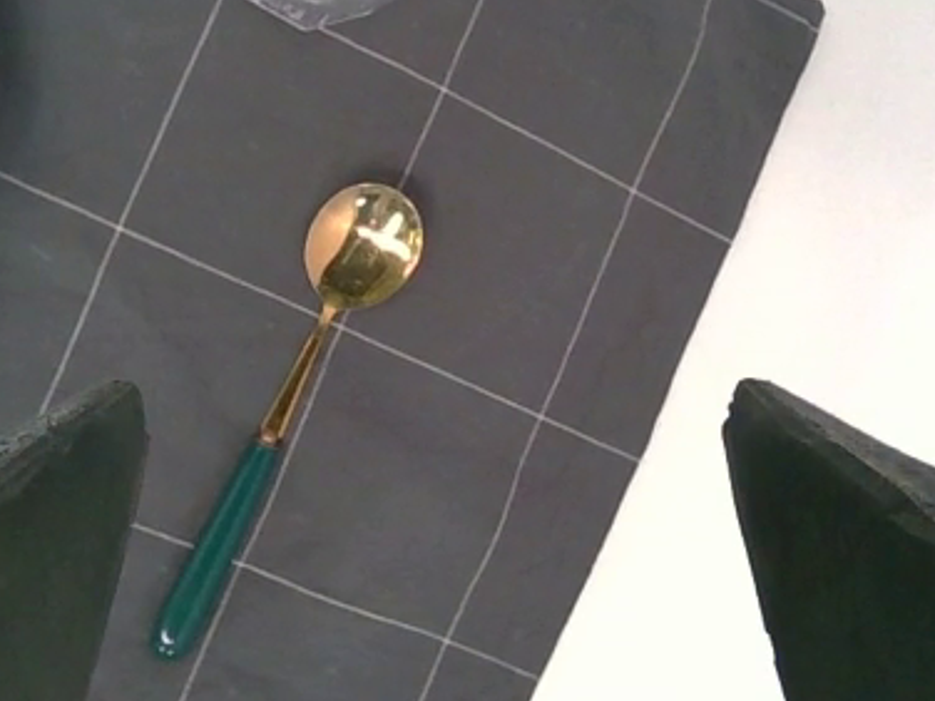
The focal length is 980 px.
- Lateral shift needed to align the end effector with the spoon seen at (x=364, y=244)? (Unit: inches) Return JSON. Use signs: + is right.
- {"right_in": -1}
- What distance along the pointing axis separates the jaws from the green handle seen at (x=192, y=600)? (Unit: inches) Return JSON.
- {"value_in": 2}
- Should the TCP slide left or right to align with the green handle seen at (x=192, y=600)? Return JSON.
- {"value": "left"}
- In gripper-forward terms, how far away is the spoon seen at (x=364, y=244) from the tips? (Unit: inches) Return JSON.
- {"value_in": 6}
